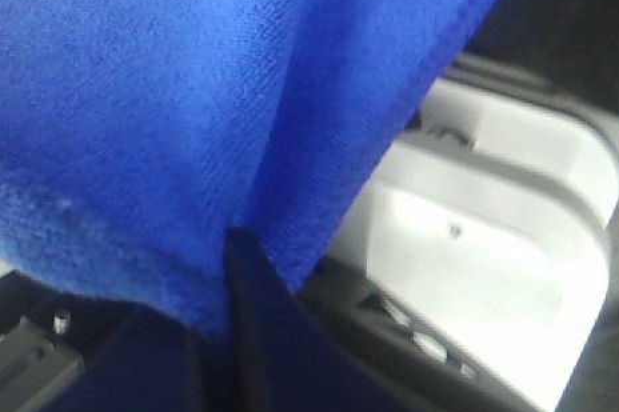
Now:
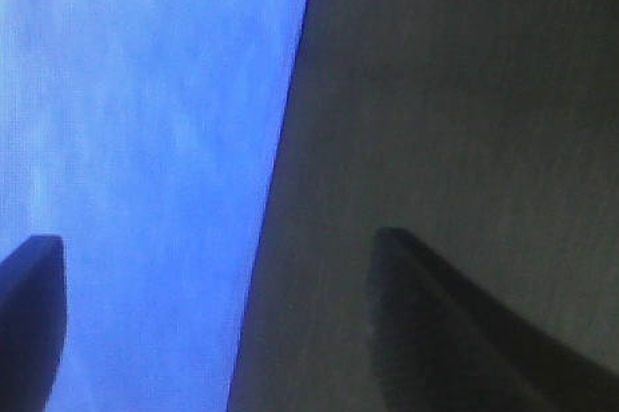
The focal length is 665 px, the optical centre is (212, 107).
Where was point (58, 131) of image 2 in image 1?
out of view
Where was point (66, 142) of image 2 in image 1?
out of view
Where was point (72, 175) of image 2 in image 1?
out of view
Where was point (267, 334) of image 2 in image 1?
out of view
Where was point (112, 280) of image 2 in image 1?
out of view
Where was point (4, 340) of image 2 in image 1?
on the gripper
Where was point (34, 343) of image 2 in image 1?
on the gripper
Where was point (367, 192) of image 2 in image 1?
out of view
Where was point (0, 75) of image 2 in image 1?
out of view
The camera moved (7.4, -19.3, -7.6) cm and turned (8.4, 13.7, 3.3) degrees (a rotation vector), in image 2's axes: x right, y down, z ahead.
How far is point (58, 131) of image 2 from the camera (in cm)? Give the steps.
Match in image 1: out of view, so can't triangulate
Estimated depth ≈ 35.6 cm
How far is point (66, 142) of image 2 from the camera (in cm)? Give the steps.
Match in image 1: out of view, so can't triangulate
Estimated depth ≈ 35.6 cm
